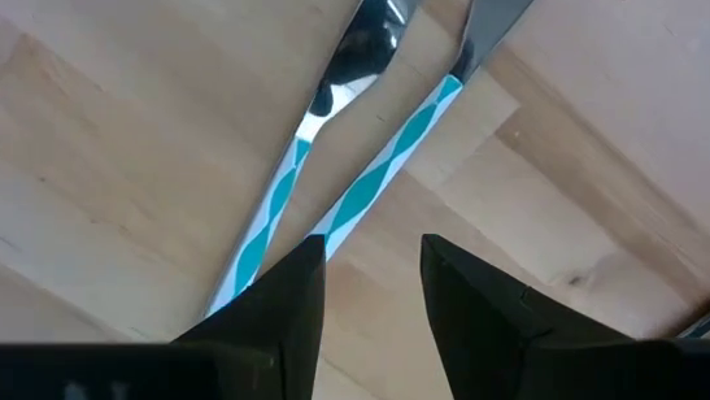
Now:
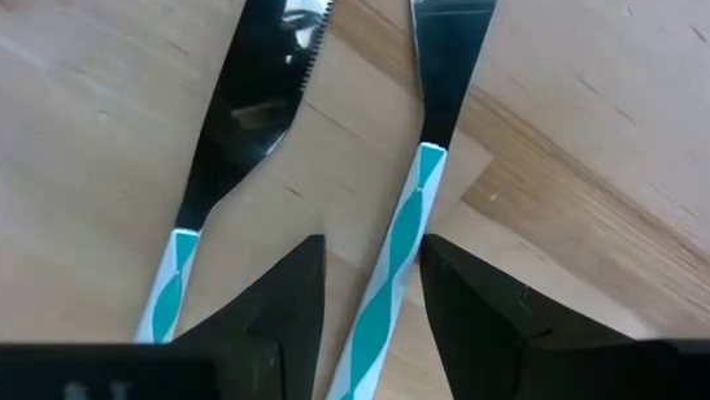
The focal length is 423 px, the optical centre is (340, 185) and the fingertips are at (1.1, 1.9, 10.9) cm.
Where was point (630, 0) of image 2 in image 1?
[624, 3]
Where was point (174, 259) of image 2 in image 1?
[294, 156]
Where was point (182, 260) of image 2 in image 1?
[299, 158]
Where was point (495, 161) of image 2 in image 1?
[521, 109]
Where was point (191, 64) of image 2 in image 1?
[323, 21]
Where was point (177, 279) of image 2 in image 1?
[293, 172]
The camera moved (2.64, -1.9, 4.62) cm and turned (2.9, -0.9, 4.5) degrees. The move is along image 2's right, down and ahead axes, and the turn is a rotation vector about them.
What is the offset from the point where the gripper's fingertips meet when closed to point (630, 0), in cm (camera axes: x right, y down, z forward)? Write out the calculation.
Match in image 1: (624, 3)
Lens distortion: small, but the shift is too small to rely on once the turn is undone
Depth by eye ≈ 9.2 cm
Right of the camera = (x - centre x) * depth / focal length = (630 - 340) * 9.2 / 423 = 6.3 cm
Down from the camera = (y - centre y) * depth / focal length = (0 - 185) * 9.2 / 423 = -4.0 cm
From the fingertips = (right, down, depth) - fingertips = (6.3, -4.0, 9.2) - (1.1, 1.9, 10.9) = (5.2, -5.9, -1.7) cm
Is that point where the fingertips would close? no
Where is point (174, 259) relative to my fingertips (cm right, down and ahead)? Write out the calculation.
Match in image 1: (294, 156)
Lens distortion: small
With the camera's turn undone = (294, 156) rotated by (-2.9, 0.9, -4.5) degrees = (300, 181)
Disparity in x = 300 - 174 = 126 px
Pixels from centre = 300 - 340 = -40 px
Depth = (focal length * move right - pixels from centre * move ahead) / disparity = (423 * 2.64 - (-40) * 4.62) / 126 = (1116.72 - (-184.8)) / 126 = 1301.52 / 126 = 10.3 cm
Right of the camera = (x - centre x) * depth / focal length = (174 - 340) * 10.3 / 423 = -4.0 cm
Down from the camera = (y - centre y) * depth / focal length = (259 - 185) * 10.3 / 423 = 1.8 cm
From the fingertips = (right, down, depth) - fingertips = (-4.0, 1.8, 10.3) - (1.1, 1.9, 10.9) = (-5.1, -0.1, -0.6) cm
Is that point where the fingertips would close? no
